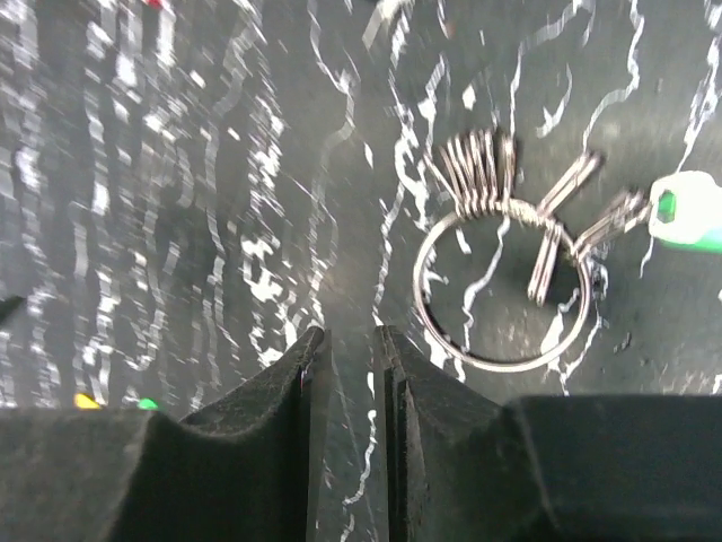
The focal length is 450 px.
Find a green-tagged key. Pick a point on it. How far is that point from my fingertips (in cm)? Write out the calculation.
Where the fingertips would meet: at (337, 325), depth ≈ 14.9 cm
Green-tagged key: at (685, 217), depth ≈ 17.3 cm
Ahead = object depth − fingertip depth = 17.3 − 14.9 = 2.4 cm
Right of the fingertips ≈ 13.5 cm
Down from the fingertips ≈ -4.0 cm
Straight-line distance = √(ahead² + right² + down²) = √(2.4² + 13.5² + (-4.0)²) = 14.3 cm
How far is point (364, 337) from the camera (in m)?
0.26
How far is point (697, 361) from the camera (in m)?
0.18
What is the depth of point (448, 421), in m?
0.07
